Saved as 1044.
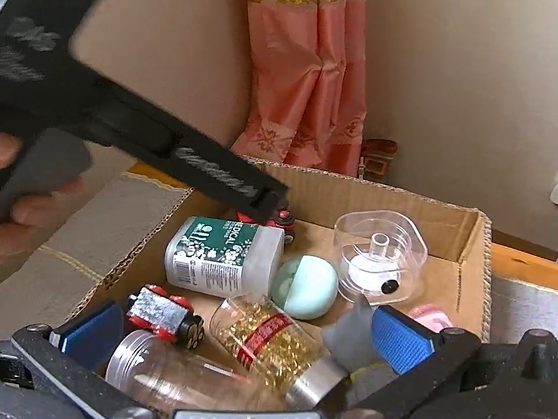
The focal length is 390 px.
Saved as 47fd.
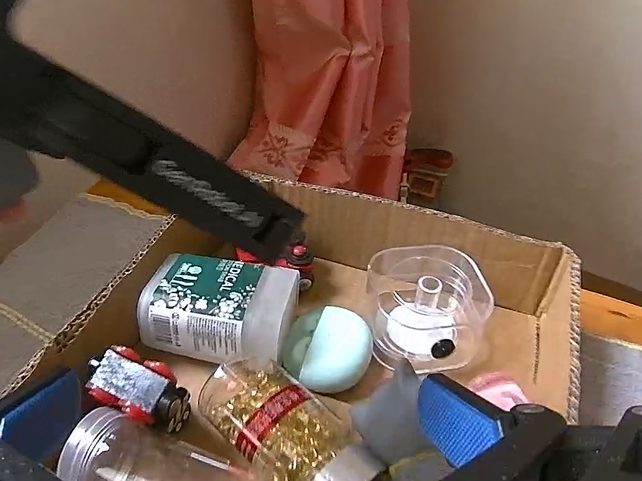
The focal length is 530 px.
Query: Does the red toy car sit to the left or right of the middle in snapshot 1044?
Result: Left.
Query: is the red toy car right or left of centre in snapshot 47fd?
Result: Left.
